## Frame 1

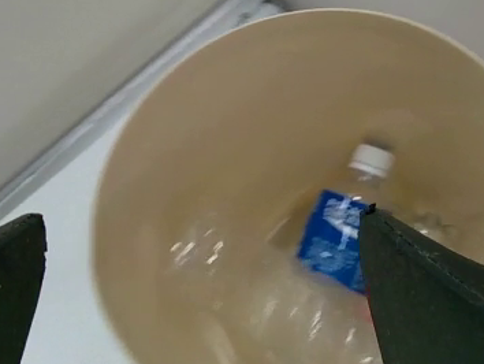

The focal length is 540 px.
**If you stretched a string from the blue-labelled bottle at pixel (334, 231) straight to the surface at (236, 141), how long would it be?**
99 mm.

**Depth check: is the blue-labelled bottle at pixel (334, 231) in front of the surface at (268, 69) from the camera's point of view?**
No.

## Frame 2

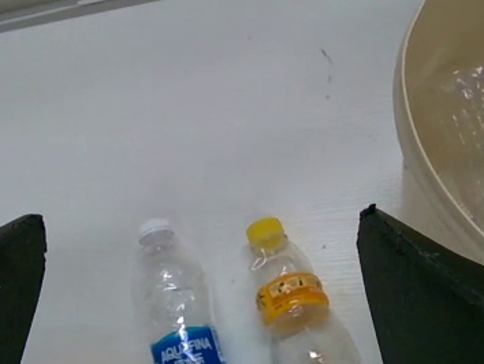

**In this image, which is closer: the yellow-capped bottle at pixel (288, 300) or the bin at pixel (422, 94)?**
The bin.

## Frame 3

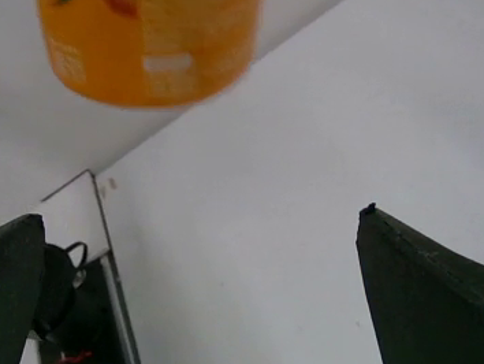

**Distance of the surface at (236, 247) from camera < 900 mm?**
Yes.

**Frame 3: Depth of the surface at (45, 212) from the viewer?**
848 mm.

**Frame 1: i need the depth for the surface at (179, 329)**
323 mm.

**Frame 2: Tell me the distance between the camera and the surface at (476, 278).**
96 mm.

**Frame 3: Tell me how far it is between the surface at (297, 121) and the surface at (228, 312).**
268 mm.

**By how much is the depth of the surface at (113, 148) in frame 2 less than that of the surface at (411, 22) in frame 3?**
143 mm.

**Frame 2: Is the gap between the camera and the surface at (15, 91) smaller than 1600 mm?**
Yes.

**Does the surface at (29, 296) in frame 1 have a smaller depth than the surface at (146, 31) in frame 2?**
Yes.

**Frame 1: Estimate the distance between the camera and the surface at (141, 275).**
324 mm.

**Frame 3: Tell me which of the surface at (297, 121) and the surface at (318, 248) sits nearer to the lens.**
The surface at (318, 248).

